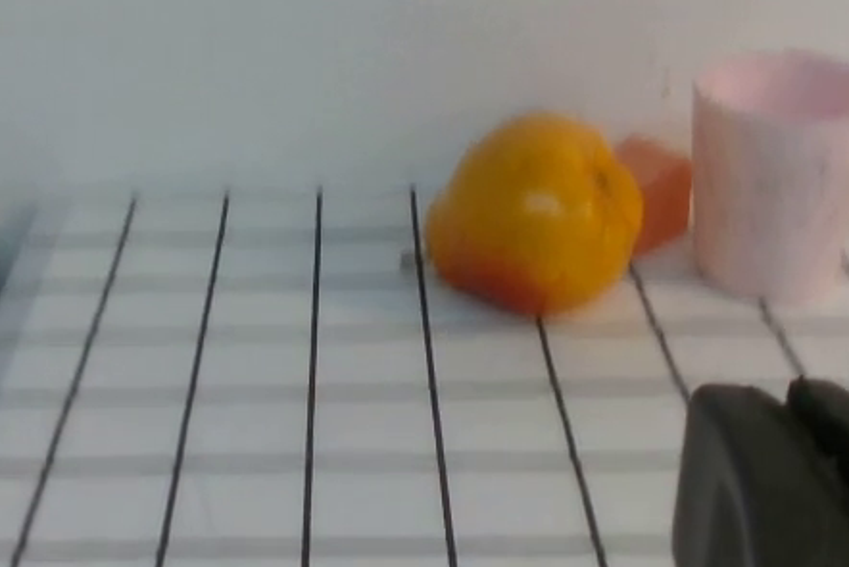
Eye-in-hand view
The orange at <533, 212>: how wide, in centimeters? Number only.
8.2
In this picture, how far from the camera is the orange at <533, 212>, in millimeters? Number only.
475
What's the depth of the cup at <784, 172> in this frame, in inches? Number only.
19.0
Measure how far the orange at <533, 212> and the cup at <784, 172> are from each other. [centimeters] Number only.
10.5
